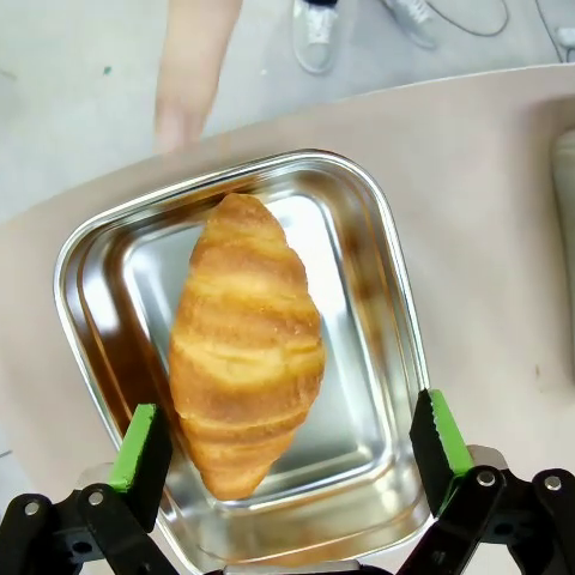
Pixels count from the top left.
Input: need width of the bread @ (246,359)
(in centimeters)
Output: 6.5 centimeters
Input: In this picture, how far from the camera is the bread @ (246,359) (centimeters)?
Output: 16.4 centimeters
